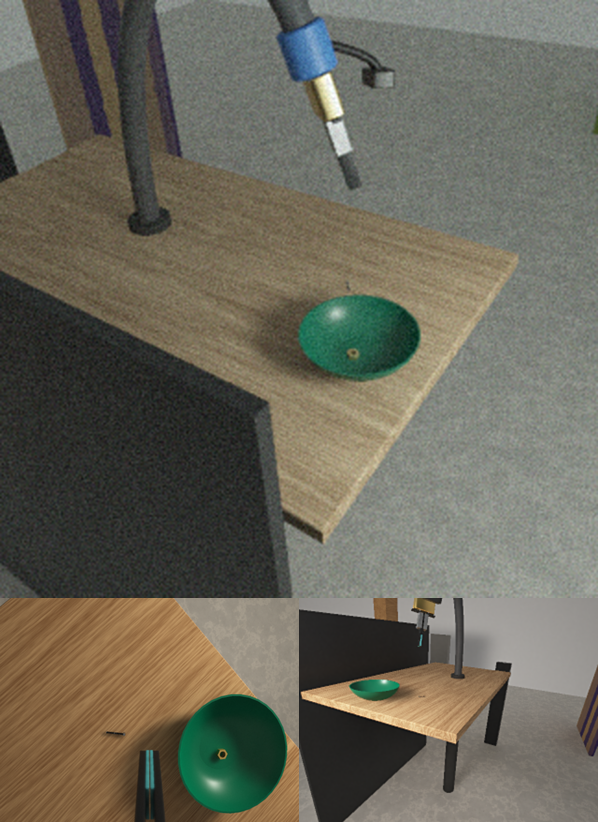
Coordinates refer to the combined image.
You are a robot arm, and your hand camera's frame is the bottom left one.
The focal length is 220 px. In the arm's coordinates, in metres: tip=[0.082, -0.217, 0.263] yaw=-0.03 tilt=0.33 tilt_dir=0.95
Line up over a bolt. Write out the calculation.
Bolt: at (116, 733)
Where the gripper would land: (125, 727)
Gap right in the picture ≈ -0.014 m
Gap up in the picture ≈ -0.009 m
Picture right, in the arm's axes = (cos(yaw), sin(yaw)) = (cos(-0.03), sin(-0.03)) = (1.000, -0.030)
Picture up, in the arm's axes = (-sin(yaw), cos(yaw)) = (0.030, 1.000)
Move = gap right · picture right + gap up · picture up = -0.014 · (1.000, -0.030) + (-0.009) · (0.030, 1.000) = (-0.014, -0.009) m
Target = tip + move = (0.082, -0.217) + (-0.014, -0.009) = (0.068, -0.226) m
Length of the move = √((-0.014)² + (-0.009)²) = 0.017 m
Lined up to begin with (within 0.02 m)? 0.017 < 0.02, so yes
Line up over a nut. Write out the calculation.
Nut: at (223, 755)
Where the gripper would land: (125, 727)
Gap right in the picture ≈ 0.171 m
Gap up in the picture ≈ -0.054 m
Picture right, in the arm's axes = (cos(yaw), sin(yaw)) = (cos(-0.03), sin(-0.03)) = (1.000, -0.030)
Picture up, in the arm's axes = (-sin(yaw), cos(yaw)) = (0.030, 1.000)
Move = gap right · picture right + gap up · picture up = 0.171 · (1.000, -0.030) + (-0.054) · (0.030, 1.000) = (0.169, -0.059) m
Target = tip + move = (0.082, -0.217) + (0.169, -0.059) = (0.251, -0.276) m
Length of the move = √(0.169² + (-0.059)²) = 0.179 m
Lined up to begin with (within 0.02 m)? 0.179 ≥ 0.02, so no
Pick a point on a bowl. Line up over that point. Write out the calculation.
Bowl: at (244, 749)
Where the gripper would land: (125, 727)
Gap right in the picture ≈ 0.213 m
Gap up in the picture ≈ -0.047 m
Picture right, in the arm's axes = (cos(yaw), sin(yaw)) = (cos(-0.03), sin(-0.03)) = (1.000, -0.030)
Picture up, in the arm's axes = (-sin(yaw), cos(yaw)) = (0.030, 1.000)
Move = gap right · picture right + gap up · picture up = 0.213 · (1.000, -0.030) + (-0.047) · (0.030, 1.000) = (0.212, -0.053) m
Target = tip + move = (0.082, -0.217) + (0.212, -0.053) = (0.294, -0.270) m
Length of the move = √(0.212² + (-0.053)²) = 0.219 m
Lined up to begin with (within 0.02 m)? 0.219 ≥ 0.02, so no
